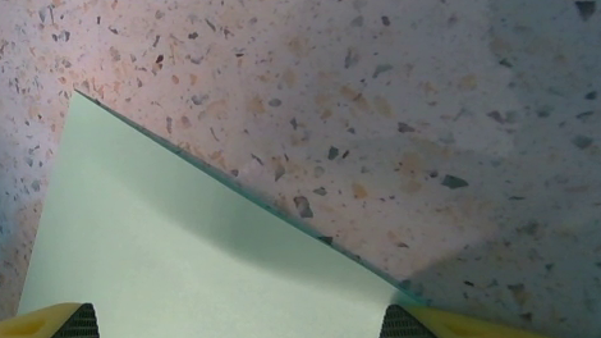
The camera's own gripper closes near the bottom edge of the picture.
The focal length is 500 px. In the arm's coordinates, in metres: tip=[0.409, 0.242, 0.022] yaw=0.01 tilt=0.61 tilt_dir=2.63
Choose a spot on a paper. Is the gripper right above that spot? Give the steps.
Paper: pixel (238, 323)
Spot straight below the gripper: (277, 297)
Offset right in the picture ≈ -0.010 m
Offset up in the picture ≈ -0.009 m
Picture right, in the arm's axes = (cos(yaw), sin(yaw)) = (cos(0.01), sin(0.01)) = (1.000, 0.010)
Picture up, in the arm's axes = (-sin(yaw), cos(yaw)) = (-0.010, 1.000)
Move = offset right * picture right + offset up * picture up = -0.010 * (1.000, 0.010) + (-0.009) * (-0.010, 1.000) = (-0.010, -0.009) m
Target = tip + move = (0.409, 0.242) + (-0.010, -0.009) = (0.399, 0.233) m
Distance to move = sqrt((-0.010)^2 + (-0.009)^2) = 0.013 m
Lined up (within 0.02 m)? 0.013 < 0.02, so yes
